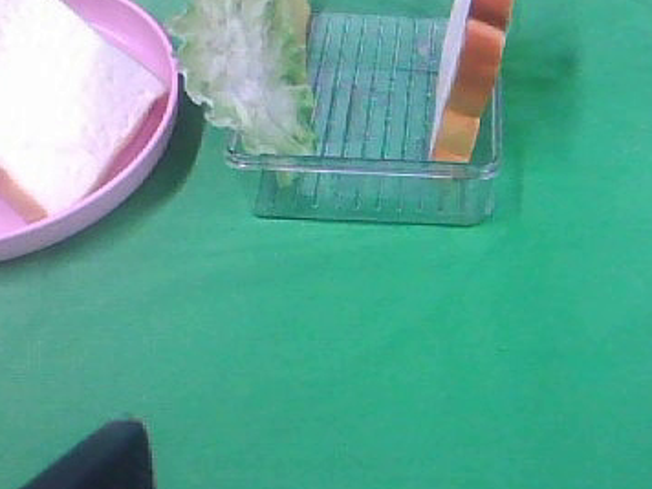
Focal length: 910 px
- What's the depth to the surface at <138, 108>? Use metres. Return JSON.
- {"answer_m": 0.512}
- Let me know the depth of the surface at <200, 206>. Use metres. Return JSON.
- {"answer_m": 0.481}
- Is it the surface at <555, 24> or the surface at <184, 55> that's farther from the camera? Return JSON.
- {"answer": "surface at <555, 24>"}
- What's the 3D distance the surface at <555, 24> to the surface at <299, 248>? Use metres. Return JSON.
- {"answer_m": 0.230}
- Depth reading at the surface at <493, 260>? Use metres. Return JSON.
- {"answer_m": 0.443}
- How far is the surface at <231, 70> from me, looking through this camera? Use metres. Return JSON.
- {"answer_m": 0.449}
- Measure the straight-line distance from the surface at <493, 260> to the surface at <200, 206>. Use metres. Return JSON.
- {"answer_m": 0.154}
